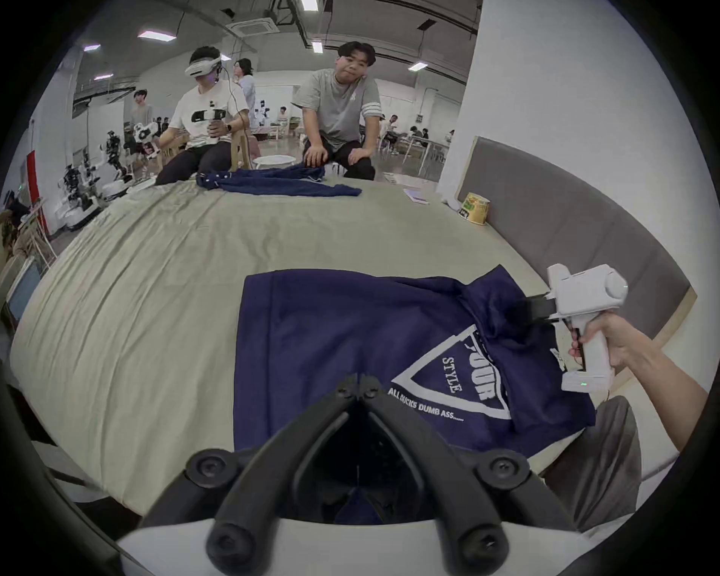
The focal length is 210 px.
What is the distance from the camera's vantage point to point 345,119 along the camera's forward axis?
1031mm

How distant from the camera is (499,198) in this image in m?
0.76

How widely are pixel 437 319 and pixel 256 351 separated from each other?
284 mm

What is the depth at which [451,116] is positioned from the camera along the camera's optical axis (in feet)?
18.32

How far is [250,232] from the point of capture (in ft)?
1.49

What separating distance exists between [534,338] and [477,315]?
0.403ft

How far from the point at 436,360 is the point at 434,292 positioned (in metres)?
0.14

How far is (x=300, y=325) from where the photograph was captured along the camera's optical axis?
29.4 cm

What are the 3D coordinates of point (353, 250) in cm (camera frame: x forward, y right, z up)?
(46.7, -1.3, 8.3)

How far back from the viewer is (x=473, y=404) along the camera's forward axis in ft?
0.82

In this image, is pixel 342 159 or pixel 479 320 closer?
pixel 479 320

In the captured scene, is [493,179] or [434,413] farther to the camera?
[493,179]

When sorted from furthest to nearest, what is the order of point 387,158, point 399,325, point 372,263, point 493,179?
point 387,158
point 493,179
point 372,263
point 399,325

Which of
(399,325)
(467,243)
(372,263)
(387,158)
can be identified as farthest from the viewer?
(387,158)

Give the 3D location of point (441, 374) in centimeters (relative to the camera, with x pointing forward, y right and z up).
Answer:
(27.7, 11.6, -12.4)

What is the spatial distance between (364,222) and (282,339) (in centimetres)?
41.7

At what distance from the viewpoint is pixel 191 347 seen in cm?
23.5

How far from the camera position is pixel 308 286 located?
0.34m

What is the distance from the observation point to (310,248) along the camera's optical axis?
445 millimetres

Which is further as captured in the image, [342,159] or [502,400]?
[342,159]

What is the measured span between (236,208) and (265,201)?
9.8cm

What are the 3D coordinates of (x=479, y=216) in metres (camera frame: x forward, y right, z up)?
(0.774, 0.497, 0.298)

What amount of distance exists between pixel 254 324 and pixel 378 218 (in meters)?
0.47
